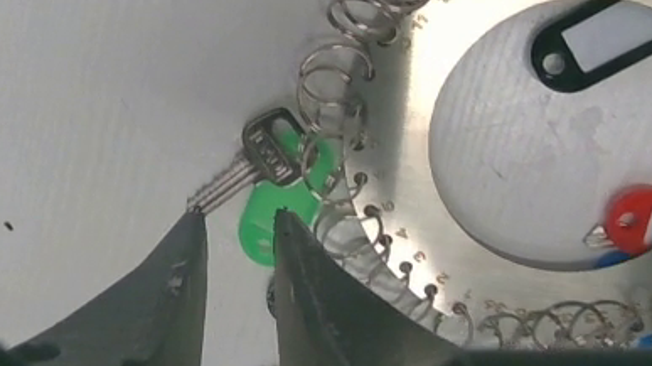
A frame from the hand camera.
Prompt: Would nudging the red-tagged key near <644, 215> a little to the left in the camera's view make the gap between the red-tagged key near <644, 215> and the gripper larger or smaller?
Response: Smaller

Prompt: Would turning the camera to the left make the red-tagged key near <644, 215> drift toward the edge of the frame?
Response: Yes

